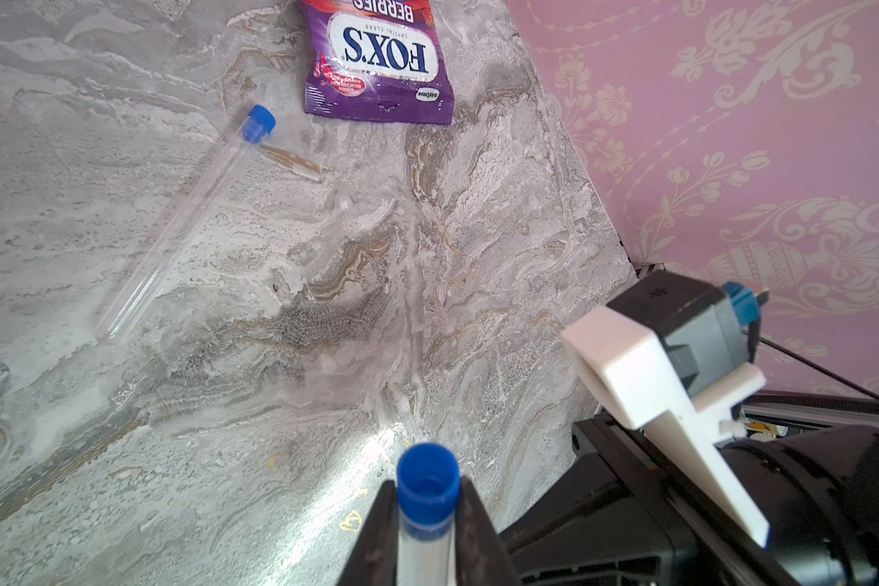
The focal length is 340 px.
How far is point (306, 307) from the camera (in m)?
0.246
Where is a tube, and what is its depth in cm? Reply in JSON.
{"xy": [127, 308], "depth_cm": 19.2}
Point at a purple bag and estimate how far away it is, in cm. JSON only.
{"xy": [378, 77], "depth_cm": 26.2}
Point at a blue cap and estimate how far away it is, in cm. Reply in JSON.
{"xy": [426, 465], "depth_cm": 8.6}
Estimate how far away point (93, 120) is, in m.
0.190
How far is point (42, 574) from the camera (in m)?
0.168
